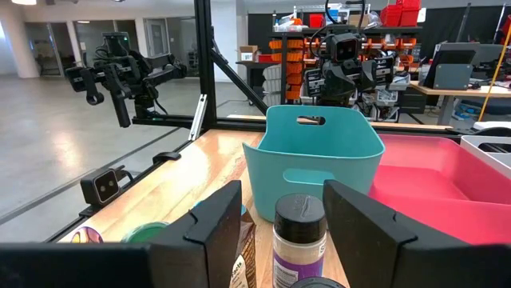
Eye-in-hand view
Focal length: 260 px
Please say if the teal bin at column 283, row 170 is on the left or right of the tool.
Right.
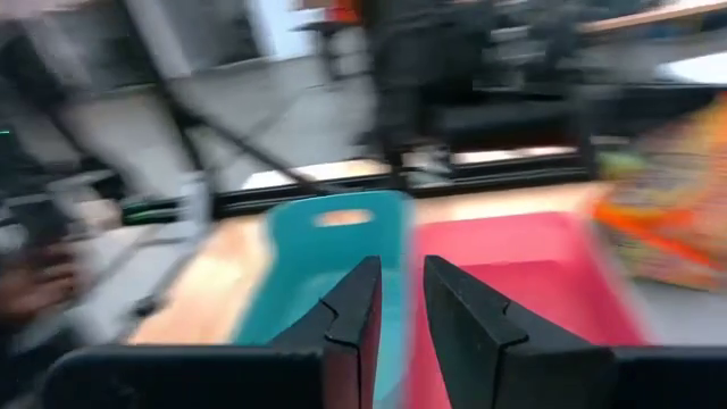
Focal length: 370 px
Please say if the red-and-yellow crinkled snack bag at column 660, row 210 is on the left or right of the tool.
Right.
